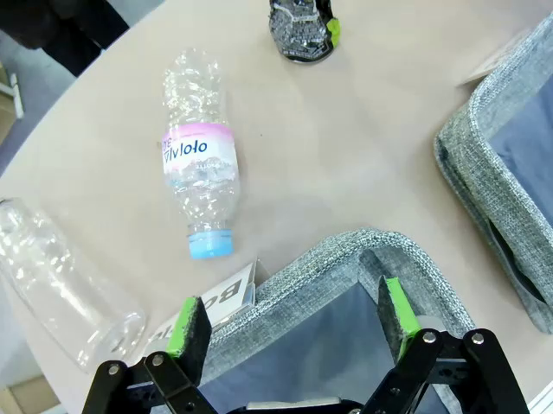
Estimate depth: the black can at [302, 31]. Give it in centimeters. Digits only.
22.1
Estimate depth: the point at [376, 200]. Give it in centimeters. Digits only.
24.3
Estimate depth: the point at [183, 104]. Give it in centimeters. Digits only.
23.3
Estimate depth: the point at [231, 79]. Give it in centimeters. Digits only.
27.4
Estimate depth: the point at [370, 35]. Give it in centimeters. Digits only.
25.9
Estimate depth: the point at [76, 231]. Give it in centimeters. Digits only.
28.3
